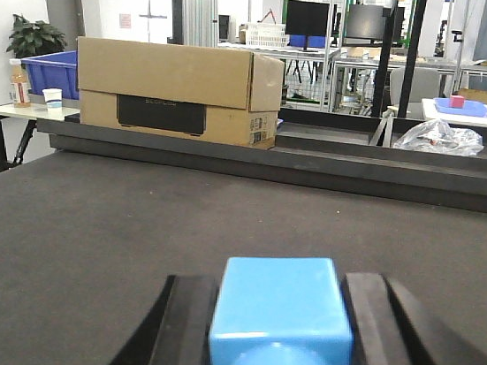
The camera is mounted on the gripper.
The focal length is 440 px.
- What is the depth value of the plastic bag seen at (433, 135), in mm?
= 1527
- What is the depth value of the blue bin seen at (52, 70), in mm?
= 1655
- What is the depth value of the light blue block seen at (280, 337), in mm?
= 86
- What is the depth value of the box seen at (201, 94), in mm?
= 1013
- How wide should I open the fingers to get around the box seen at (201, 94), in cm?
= 21.3
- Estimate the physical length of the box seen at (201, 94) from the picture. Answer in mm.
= 500
